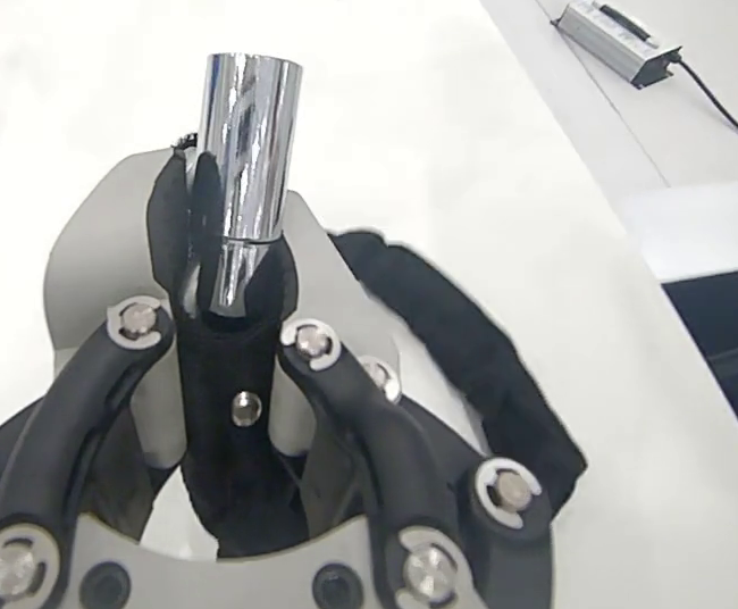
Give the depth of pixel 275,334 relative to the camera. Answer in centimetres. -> 10.5 cm
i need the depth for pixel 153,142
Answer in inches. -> 12.3 in
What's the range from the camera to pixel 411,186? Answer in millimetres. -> 334 mm
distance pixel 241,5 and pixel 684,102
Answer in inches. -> 52.4 in
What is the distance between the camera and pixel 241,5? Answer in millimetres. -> 393 mm
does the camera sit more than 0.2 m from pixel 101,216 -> no
